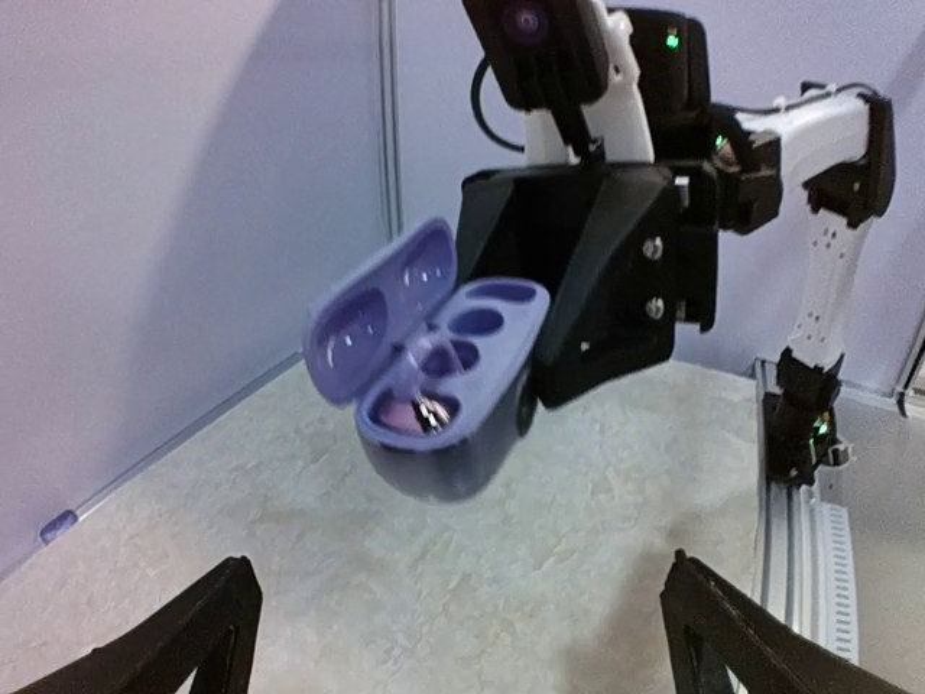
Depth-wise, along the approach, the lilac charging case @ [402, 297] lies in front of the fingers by 4 cm.
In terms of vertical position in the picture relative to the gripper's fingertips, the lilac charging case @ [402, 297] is further up.
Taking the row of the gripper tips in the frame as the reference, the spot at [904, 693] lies below it.
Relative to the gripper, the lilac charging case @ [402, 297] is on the left.
